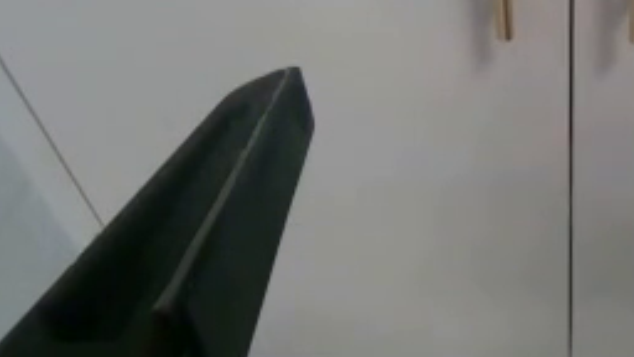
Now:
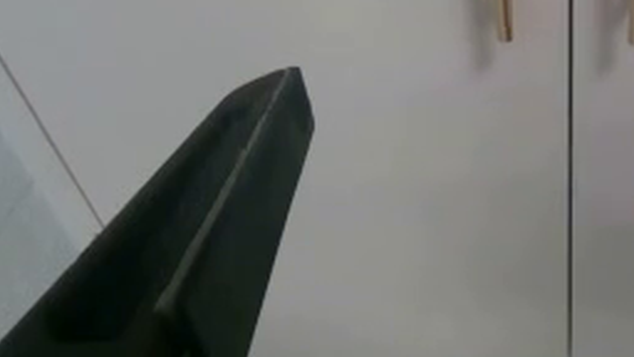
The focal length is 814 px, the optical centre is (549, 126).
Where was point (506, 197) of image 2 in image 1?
[506, 195]
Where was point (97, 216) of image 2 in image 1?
[97, 216]
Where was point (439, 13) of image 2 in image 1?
[439, 12]
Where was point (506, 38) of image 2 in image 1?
[506, 37]
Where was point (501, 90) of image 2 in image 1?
[501, 89]
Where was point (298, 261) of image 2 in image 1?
[298, 260]
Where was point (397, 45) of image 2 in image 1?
[397, 44]
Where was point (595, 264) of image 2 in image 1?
[596, 262]
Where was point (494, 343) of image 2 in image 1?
[494, 342]
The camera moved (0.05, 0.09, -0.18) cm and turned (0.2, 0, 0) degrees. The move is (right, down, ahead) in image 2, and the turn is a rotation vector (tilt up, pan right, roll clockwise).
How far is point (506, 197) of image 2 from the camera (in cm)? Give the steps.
Match in image 1: (506, 195)
Lens distortion: small
Without the rotation = (506, 195) rotated by (-0.2, 0, 0) degrees = (506, 198)
Shift in y = 198 - 197 = 1 px, too small to triangulate
Depth ~ 57.0 cm
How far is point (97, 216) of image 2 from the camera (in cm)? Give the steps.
Match in image 1: (97, 216)
Lens distortion: small
Without the rotation = (97, 216) rotated by (-0.2, 0, 0) degrees = (97, 219)
Shift in y = 219 - 216 = 3 px, too small to triangulate
Depth ~ 63.8 cm
